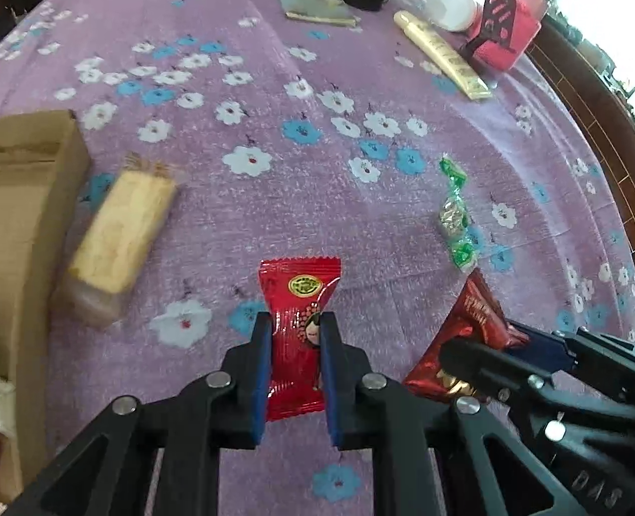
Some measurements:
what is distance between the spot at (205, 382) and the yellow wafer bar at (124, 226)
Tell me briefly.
They're about 3.6 inches apart.

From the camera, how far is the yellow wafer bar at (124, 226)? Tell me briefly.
Roughly 4.9 inches from the viewpoint.

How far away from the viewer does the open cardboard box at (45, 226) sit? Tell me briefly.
Roughly 3.8 inches from the viewpoint.

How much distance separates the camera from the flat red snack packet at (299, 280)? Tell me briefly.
The flat red snack packet at (299, 280) sits about 4.8 inches away.

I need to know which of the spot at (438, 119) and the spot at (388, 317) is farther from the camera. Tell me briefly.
The spot at (438, 119) is further.

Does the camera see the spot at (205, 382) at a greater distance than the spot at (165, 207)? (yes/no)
No

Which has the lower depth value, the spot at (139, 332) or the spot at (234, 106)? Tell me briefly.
The spot at (139, 332).

